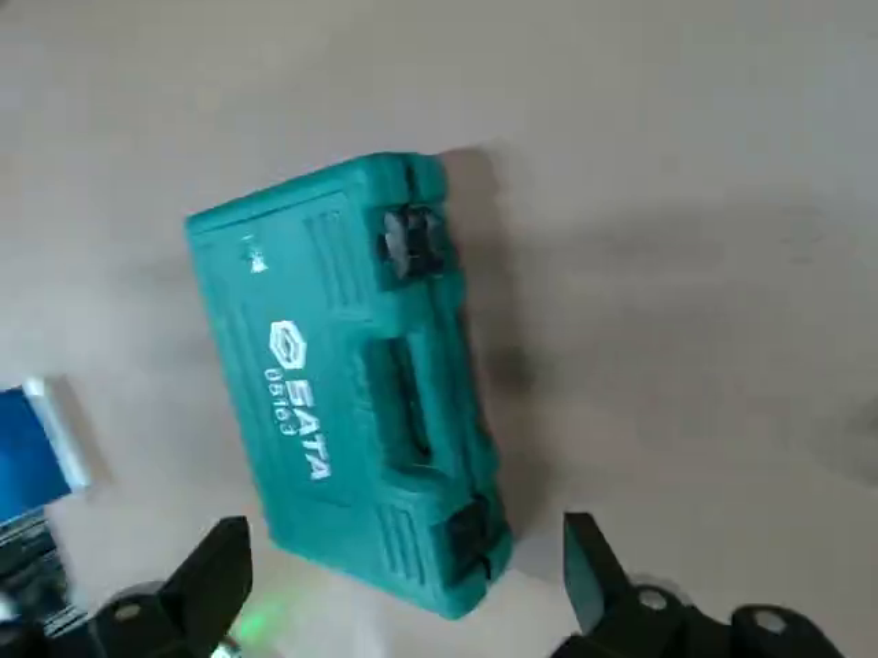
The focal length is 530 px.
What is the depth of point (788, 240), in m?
0.289
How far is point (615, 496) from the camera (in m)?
0.391
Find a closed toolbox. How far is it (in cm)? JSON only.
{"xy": [316, 370], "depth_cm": 42.0}
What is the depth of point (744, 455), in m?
0.333
